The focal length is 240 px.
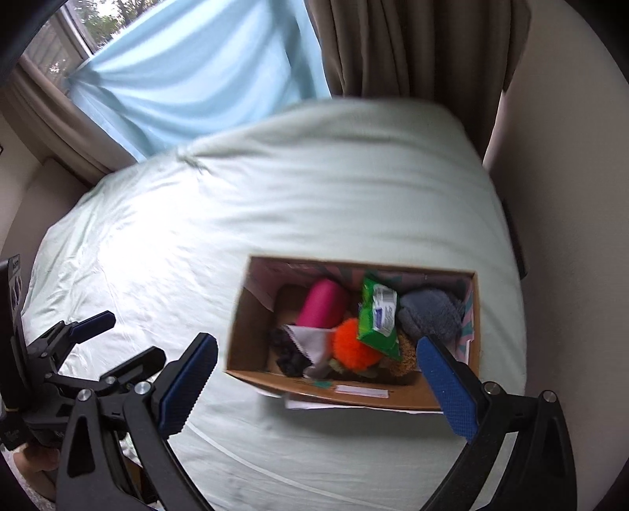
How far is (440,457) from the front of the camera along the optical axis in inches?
9.54

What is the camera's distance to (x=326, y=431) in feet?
1.015

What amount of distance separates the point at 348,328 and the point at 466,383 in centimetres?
24.0

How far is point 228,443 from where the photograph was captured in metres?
0.326

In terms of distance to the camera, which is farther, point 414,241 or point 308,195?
point 308,195

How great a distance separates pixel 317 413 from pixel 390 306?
20.2 centimetres

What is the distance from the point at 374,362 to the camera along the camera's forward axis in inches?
11.39

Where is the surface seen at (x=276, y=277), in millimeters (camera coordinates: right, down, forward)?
(-62, 14, 387)

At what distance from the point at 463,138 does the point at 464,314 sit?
1.461 feet

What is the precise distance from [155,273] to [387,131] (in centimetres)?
67.1

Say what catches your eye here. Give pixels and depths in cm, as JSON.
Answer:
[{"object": "open box", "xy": [354, 389], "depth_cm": 27.5}, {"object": "green packet", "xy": [379, 317], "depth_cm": 27.4}, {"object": "pink cylinder", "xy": [320, 305], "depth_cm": 32.0}, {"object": "blue curtain", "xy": [197, 79], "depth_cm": 66.1}, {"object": "orange pom-pom", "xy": [352, 348], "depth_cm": 29.3}, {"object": "black scrunchie", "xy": [289, 350], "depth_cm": 34.8}]

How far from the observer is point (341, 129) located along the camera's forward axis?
0.515 meters

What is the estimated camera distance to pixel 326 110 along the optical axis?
529 millimetres

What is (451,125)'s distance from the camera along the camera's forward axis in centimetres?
45.2

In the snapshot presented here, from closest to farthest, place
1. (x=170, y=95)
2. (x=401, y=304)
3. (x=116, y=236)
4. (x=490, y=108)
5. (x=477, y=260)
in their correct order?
(x=401, y=304) < (x=477, y=260) < (x=490, y=108) < (x=116, y=236) < (x=170, y=95)

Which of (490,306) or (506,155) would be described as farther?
(506,155)

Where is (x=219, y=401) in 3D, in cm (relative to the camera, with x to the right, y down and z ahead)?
(-17.2, 24.0, 36.6)

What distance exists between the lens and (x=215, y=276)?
0.471 m
